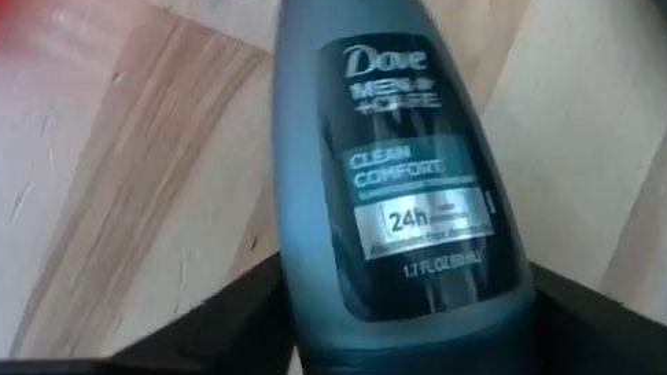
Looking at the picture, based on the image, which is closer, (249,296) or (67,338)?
(249,296)

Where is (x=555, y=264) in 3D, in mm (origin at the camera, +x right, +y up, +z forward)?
(57, -20, 110)

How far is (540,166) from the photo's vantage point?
0.108 m

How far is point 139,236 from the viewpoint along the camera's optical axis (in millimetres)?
112

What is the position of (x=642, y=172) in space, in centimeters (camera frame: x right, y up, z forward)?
(7.8, 0.4, 10.7)

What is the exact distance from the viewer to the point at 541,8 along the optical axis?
0.346 ft

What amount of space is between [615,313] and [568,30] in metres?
0.070

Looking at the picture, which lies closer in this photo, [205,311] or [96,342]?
[205,311]

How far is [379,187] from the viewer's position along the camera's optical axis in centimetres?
7.6

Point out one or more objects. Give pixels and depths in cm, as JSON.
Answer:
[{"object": "dark grey Dove bottle", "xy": [394, 175], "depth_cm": 7.6}]

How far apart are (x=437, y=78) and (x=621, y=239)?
0.069 metres

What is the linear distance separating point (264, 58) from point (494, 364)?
0.271 ft

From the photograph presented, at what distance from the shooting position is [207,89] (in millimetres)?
109

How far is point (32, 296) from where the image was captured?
11.4cm

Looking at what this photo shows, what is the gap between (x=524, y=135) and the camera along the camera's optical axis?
0.353 ft

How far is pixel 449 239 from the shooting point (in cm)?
7.4

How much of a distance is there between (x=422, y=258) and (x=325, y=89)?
0.035 metres
